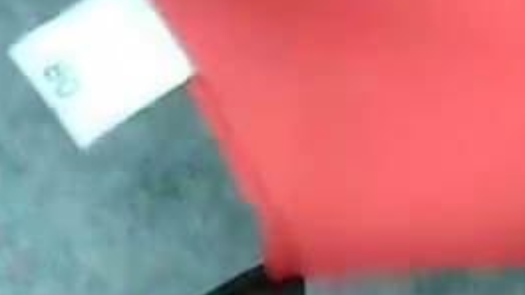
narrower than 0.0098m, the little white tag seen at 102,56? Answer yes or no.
no
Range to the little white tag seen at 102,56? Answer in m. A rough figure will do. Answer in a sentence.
The depth is 0.13m.
